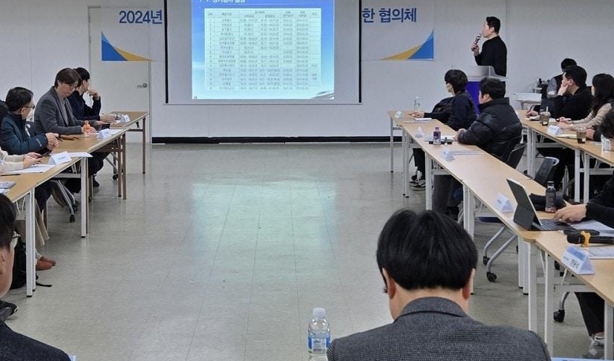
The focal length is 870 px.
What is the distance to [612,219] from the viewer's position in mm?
4433

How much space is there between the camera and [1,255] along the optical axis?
1.66 meters

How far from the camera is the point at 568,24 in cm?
1461

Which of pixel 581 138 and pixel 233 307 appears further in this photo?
pixel 581 138

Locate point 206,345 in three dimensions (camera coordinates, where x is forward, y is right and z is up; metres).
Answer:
(4.89, -0.57, -0.92)

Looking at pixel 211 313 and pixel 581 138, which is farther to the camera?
pixel 581 138

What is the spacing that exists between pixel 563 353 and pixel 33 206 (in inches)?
140

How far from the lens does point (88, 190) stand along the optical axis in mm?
9047

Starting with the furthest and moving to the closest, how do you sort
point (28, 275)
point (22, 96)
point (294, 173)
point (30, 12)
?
point (30, 12) → point (294, 173) → point (22, 96) → point (28, 275)

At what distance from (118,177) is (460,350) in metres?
8.99

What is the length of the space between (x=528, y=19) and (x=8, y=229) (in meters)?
13.8

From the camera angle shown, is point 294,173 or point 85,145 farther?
point 294,173

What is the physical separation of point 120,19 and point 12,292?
361 inches

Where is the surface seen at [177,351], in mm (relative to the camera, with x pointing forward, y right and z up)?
(4798, -711, -940)

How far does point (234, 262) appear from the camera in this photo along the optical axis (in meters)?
6.75

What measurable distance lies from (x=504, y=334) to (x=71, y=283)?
4.91 meters

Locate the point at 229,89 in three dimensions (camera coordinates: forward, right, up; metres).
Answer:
(14.37, -1.29, 1.50)

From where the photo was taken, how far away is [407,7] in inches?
568

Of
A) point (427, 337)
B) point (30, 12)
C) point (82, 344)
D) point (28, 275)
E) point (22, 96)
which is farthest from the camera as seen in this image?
point (30, 12)

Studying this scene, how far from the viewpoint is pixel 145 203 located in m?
9.18

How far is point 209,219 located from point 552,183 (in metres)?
4.09

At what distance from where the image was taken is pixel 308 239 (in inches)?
295

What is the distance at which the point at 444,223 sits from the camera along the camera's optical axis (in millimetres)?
1953
